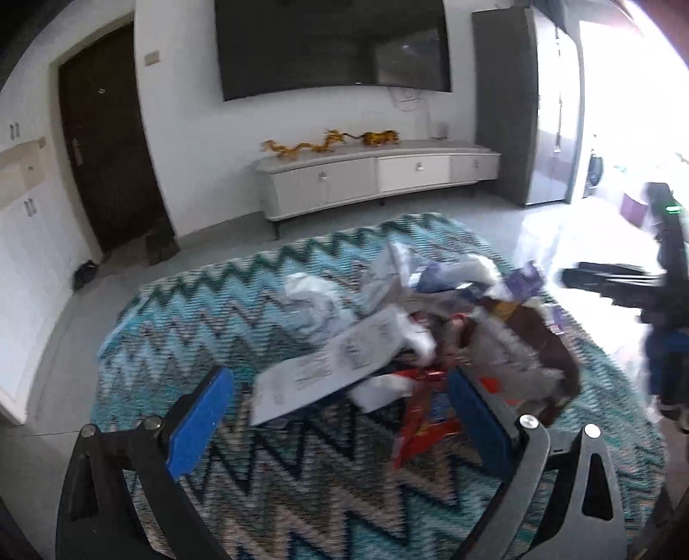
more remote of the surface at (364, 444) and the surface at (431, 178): The surface at (431, 178).
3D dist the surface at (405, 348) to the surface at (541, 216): 2.22 meters.
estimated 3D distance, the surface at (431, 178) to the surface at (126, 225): 2.47 meters.
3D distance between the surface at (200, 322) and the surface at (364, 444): 0.24 meters.
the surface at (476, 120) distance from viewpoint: 1.72 meters.
